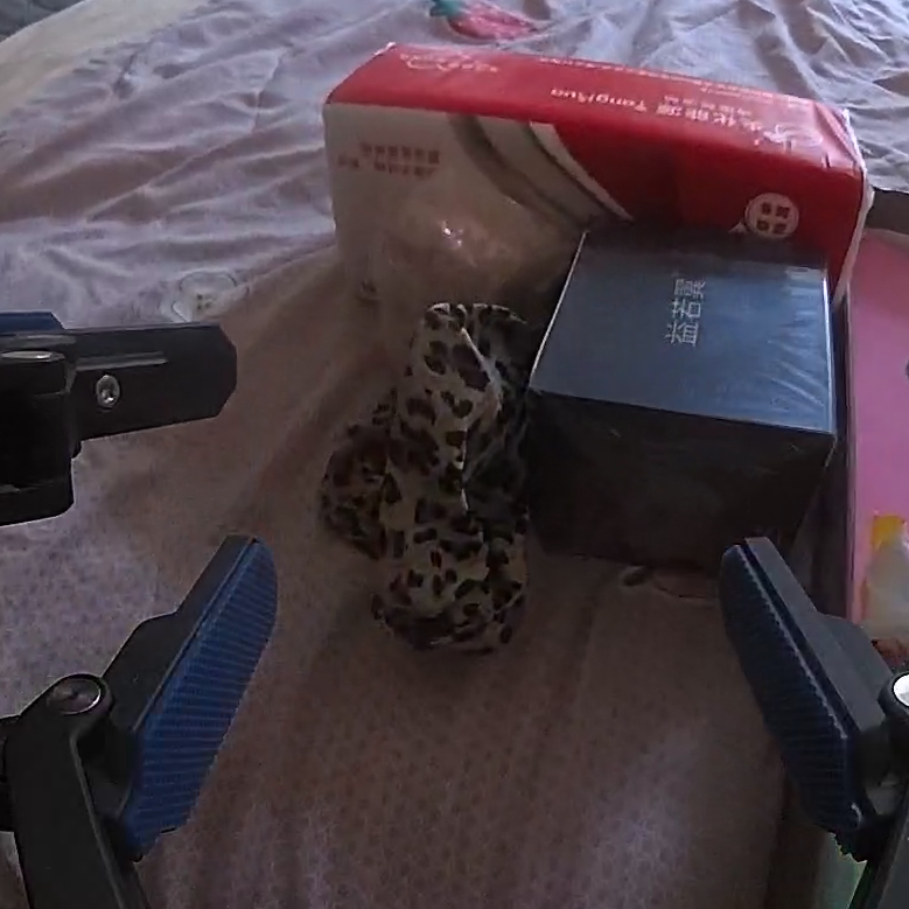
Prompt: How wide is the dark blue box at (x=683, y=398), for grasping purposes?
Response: Around 7.2 centimeters.

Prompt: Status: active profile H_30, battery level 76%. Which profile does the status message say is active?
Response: The active profile is H_30.

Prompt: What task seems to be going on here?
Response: A gripper with open jaws seems to be reaching in to pick up one of the items on the bedding.

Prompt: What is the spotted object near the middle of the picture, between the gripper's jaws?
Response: It is a soft, bunched-up item with a leopard-print pattern.

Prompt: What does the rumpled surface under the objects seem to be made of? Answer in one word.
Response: Fabric

